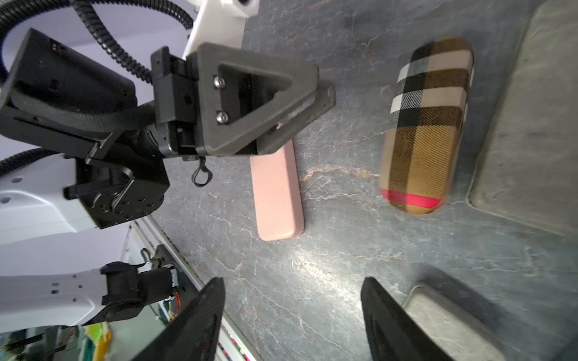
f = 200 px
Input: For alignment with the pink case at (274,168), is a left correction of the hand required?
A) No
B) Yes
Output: B
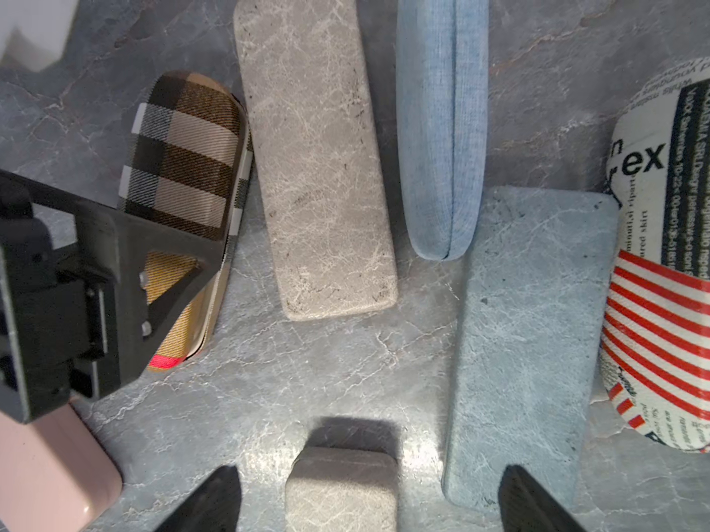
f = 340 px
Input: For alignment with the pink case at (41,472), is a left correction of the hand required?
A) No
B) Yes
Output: B
